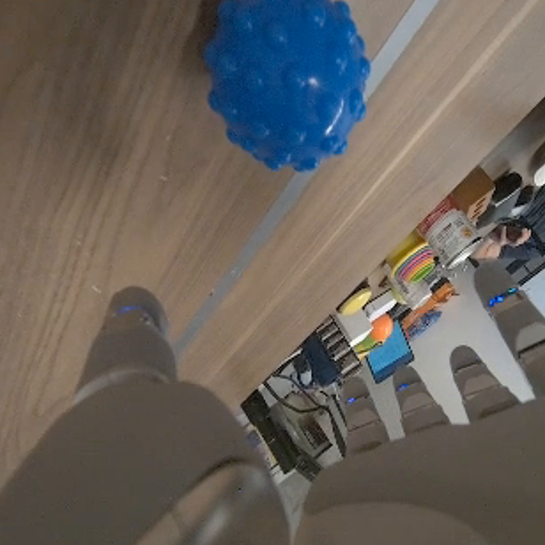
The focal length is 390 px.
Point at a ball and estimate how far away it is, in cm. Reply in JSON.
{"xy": [285, 75], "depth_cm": 13.0}
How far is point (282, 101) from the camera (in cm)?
13.4
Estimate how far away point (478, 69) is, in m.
0.29
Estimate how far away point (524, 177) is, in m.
0.83
